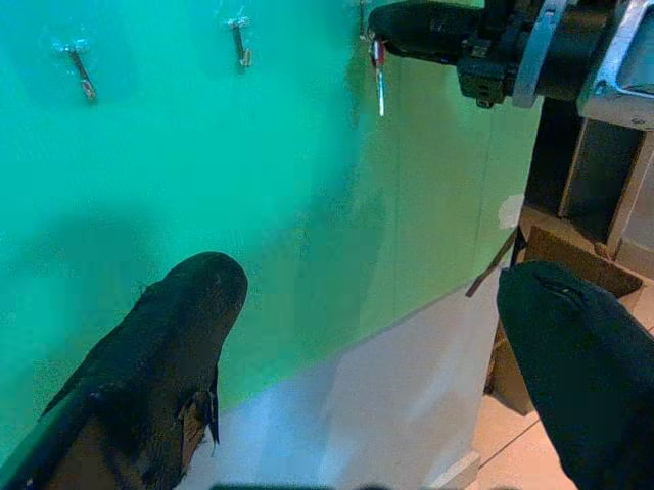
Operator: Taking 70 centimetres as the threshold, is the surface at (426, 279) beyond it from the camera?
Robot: No.
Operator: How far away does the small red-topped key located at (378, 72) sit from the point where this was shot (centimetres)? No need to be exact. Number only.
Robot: 29
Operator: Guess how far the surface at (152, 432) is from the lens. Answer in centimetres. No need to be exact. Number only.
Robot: 6
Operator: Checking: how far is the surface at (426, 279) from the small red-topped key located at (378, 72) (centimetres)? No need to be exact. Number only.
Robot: 23
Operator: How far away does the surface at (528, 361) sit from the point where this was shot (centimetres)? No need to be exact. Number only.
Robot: 8
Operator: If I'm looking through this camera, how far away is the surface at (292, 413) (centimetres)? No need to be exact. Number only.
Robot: 42
